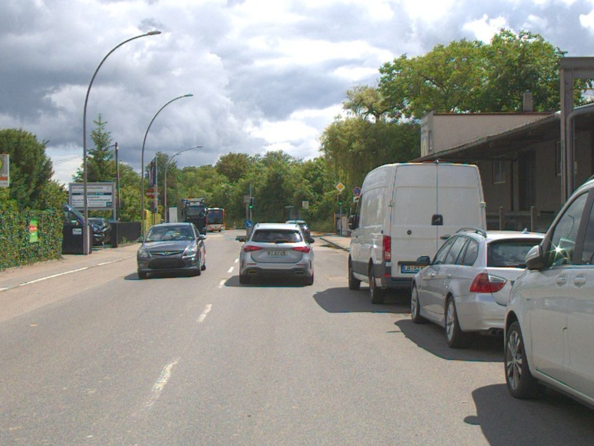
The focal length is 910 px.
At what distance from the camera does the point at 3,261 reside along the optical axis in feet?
94.2

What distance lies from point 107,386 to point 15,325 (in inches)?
237

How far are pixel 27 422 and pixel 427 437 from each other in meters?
3.02

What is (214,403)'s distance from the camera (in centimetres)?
762

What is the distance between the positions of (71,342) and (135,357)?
60.8 inches

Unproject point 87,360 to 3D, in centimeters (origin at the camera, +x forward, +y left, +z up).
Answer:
(990, 229, -142)

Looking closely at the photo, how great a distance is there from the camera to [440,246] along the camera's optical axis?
16.3 m

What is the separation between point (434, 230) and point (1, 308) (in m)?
7.97

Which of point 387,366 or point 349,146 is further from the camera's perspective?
point 349,146

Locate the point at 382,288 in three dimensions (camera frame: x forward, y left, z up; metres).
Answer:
(17.12, -1.61, -1.17)

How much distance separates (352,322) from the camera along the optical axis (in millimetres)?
13862

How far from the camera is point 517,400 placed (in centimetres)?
791

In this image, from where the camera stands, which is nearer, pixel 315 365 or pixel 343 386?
pixel 343 386

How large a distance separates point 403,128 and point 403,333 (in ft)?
216

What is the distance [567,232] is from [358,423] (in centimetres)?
225

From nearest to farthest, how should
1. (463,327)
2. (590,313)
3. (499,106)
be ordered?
(590,313), (463,327), (499,106)

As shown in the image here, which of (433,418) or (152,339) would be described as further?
(152,339)

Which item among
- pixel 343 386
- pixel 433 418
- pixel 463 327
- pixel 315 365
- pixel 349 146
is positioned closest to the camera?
pixel 433 418

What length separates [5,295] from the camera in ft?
66.0

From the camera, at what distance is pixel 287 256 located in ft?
68.7

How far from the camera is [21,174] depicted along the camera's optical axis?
103ft

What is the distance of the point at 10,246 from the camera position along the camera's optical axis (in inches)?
1165

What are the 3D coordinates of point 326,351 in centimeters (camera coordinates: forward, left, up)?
(1072, -35, -144)
